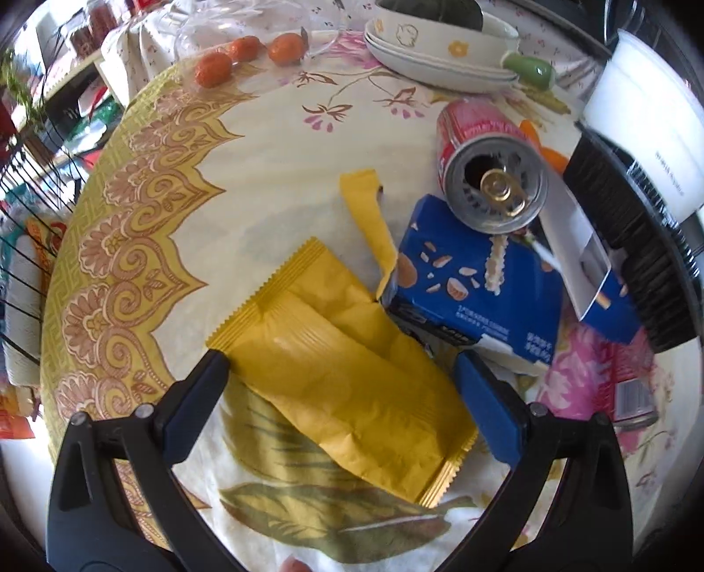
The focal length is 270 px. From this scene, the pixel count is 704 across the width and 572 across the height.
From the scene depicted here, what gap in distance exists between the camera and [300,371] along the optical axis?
0.10 metres

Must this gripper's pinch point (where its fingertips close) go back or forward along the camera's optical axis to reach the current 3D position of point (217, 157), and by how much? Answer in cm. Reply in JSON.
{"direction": "forward", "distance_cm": 3.2}

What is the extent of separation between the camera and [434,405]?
98 mm

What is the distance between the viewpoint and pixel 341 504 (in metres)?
0.09

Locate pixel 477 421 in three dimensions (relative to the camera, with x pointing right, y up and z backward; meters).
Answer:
(0.051, -0.053, -0.081)

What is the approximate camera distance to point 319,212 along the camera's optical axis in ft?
0.47

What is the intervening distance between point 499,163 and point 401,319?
0.265 ft

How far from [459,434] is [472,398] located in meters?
0.02

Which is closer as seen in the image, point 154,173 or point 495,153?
point 495,153

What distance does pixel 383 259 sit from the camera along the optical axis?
0.12 metres

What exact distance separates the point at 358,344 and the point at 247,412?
6.0cm

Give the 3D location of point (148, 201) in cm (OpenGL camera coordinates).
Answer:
(-13.6, 5.4, -15.1)

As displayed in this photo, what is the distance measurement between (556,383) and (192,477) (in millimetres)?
200

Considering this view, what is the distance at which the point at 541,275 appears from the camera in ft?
0.36

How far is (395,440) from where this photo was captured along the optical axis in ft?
0.30

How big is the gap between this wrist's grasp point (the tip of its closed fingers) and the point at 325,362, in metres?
0.03

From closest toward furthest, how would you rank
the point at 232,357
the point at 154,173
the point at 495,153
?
the point at 495,153, the point at 232,357, the point at 154,173

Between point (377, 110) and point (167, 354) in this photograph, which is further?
point (377, 110)

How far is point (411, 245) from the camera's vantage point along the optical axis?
0.11 meters

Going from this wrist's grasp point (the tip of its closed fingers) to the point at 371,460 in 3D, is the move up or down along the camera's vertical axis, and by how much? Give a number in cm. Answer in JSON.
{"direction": "down", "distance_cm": 3.8}

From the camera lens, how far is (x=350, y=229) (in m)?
0.14

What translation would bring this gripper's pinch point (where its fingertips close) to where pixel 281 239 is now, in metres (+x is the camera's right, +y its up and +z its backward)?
(-0.030, 0.054, -0.008)

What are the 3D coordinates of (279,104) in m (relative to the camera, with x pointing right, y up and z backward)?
(-0.050, 0.141, -0.186)

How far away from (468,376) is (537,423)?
0.04m

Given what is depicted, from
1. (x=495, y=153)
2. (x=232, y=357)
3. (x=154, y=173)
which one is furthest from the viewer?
(x=154, y=173)
